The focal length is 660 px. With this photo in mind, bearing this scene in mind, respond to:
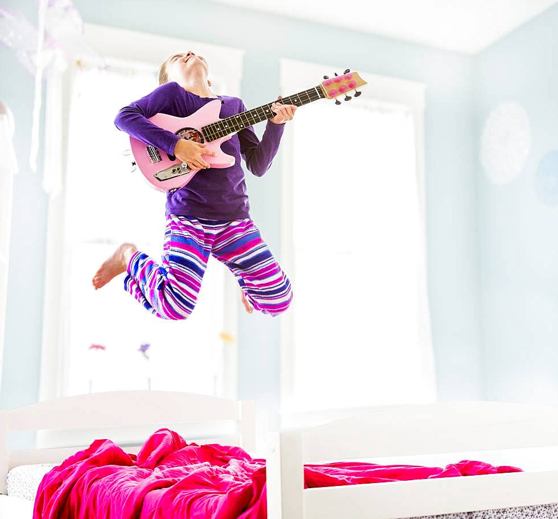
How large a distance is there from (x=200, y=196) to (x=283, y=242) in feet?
4.84

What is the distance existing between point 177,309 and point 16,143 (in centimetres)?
158

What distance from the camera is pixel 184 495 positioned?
1.37 m

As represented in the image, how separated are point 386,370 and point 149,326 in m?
1.30

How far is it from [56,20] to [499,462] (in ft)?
10.1

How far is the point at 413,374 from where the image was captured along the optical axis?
11.8 ft

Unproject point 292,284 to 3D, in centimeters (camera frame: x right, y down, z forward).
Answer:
(7, 13, 342)

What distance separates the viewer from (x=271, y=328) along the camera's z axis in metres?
3.36

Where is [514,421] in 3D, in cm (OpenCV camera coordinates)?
(47, 33, 132)

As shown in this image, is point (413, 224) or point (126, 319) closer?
point (126, 319)

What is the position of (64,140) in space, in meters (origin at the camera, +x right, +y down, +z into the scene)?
(-1.01, -0.56, 3.09)

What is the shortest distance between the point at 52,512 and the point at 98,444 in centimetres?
47

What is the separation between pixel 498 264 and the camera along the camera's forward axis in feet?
12.4

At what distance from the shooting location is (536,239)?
11.6 ft

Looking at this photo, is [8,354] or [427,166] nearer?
[8,354]

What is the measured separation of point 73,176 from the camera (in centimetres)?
309

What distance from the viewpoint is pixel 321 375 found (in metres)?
3.41

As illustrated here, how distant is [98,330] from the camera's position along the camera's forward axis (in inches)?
120

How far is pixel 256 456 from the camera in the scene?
8.14 feet

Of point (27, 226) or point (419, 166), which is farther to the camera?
point (419, 166)

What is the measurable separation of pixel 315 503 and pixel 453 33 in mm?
3320
